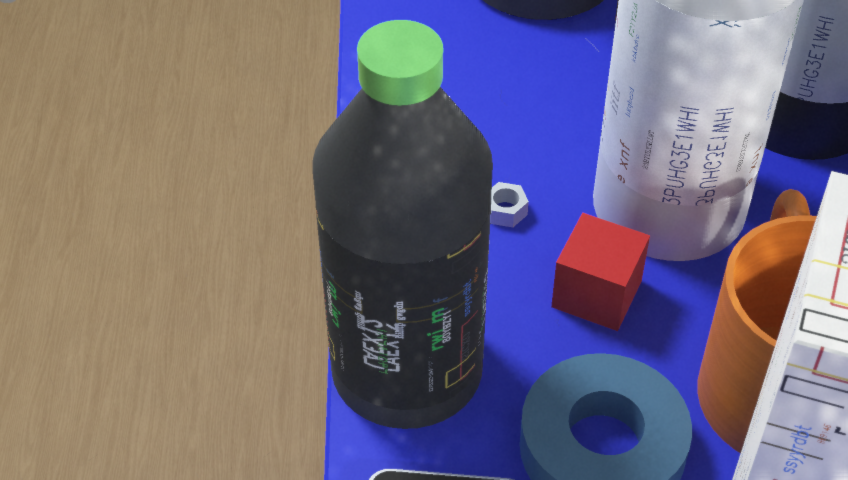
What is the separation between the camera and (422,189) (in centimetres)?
50.0

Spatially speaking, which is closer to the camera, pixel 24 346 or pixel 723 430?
pixel 723 430

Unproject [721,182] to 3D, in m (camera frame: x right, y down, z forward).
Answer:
(0.134, -0.026, 0.626)

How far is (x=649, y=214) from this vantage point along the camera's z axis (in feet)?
2.12

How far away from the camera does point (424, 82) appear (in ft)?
1.57

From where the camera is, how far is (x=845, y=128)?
0.69m

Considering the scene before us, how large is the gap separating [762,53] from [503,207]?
0.16 meters

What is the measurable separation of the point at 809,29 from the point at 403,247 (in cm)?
25.4

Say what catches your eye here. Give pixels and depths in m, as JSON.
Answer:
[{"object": "bottle", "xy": [404, 235], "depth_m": 0.506}]

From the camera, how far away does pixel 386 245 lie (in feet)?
1.68

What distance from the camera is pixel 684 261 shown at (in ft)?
2.18

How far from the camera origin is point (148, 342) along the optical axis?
1.52 meters

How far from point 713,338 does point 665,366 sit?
0.05m

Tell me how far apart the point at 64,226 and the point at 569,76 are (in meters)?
1.02

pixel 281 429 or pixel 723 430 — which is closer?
pixel 723 430

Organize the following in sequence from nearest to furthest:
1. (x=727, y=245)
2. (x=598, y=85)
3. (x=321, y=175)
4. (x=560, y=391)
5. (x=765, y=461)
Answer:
(x=765, y=461), (x=321, y=175), (x=560, y=391), (x=727, y=245), (x=598, y=85)

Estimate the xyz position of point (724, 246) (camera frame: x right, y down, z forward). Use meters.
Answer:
(0.145, 0.003, 0.669)

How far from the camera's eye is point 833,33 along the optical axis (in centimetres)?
64.5
